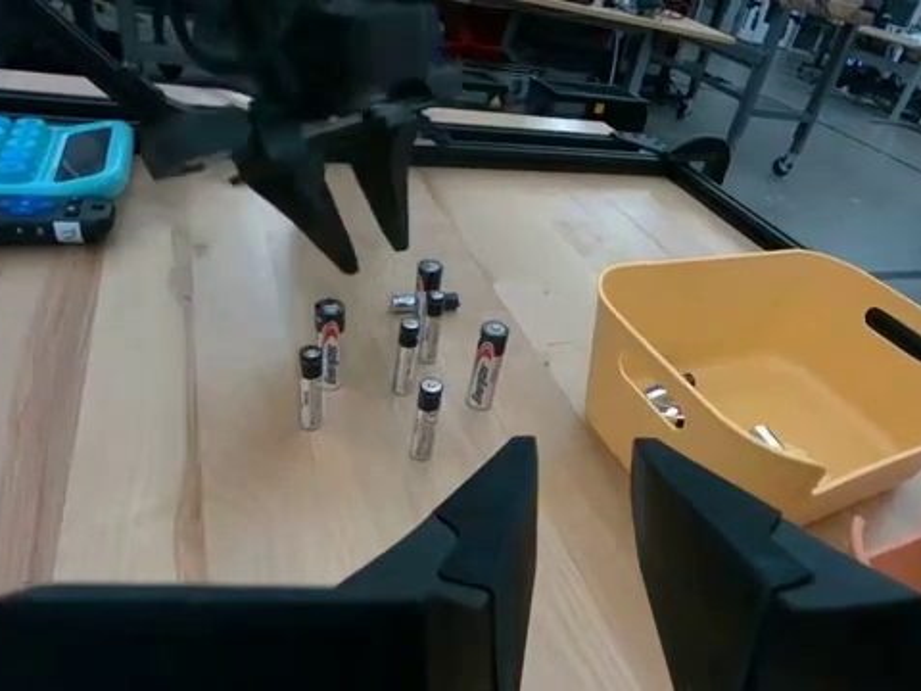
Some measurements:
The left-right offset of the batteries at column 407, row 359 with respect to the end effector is 7.2 cm left.
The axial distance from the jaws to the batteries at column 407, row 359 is 19.8 cm.
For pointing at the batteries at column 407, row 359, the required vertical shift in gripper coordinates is down.
